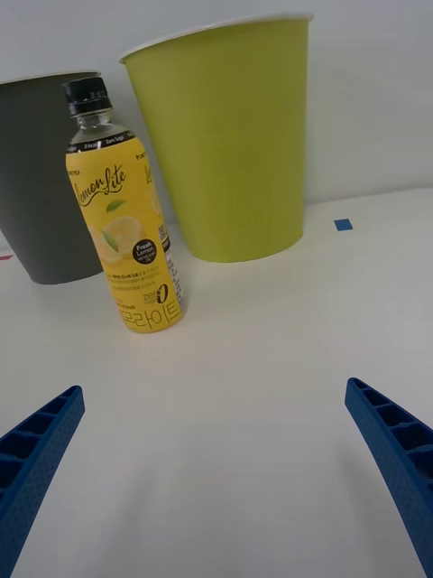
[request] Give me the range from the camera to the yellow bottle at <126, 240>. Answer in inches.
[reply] approximately 11.1 inches
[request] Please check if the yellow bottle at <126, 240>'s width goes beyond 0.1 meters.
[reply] no
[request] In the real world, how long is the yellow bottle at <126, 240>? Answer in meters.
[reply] approximately 0.207 meters
